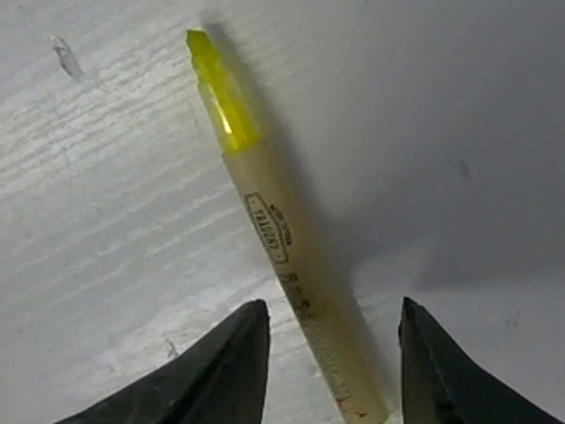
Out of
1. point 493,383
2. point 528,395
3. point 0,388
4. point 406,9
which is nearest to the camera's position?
point 493,383

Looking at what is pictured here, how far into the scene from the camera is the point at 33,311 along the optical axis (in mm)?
178

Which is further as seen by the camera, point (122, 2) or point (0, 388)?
point (0, 388)

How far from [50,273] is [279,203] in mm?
64

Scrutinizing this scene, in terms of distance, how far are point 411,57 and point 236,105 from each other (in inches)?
1.49

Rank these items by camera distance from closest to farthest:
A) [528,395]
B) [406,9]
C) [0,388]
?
[406,9] → [528,395] → [0,388]

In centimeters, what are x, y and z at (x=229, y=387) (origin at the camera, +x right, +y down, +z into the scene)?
(-0.8, 2.8, 11.0)

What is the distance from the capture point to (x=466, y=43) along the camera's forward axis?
136 millimetres

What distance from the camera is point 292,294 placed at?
15.6 cm

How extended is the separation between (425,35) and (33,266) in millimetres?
109

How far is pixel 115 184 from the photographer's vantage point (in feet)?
0.528

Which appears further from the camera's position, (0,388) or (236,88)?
(0,388)

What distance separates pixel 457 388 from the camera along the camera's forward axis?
0.305 feet

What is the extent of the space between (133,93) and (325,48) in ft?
0.143

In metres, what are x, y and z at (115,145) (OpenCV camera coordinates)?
(-0.037, -0.015, 0.157)

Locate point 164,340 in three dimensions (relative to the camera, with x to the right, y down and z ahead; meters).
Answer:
(-0.030, 0.033, 0.174)

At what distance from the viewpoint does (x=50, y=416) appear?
0.190 m

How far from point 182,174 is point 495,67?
2.85 inches

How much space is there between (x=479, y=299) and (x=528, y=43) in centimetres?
5.9

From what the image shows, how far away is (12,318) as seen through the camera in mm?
180

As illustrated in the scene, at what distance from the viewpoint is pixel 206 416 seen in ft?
0.312

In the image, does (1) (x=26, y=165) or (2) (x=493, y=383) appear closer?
(2) (x=493, y=383)

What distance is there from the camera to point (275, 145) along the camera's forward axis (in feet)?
0.492
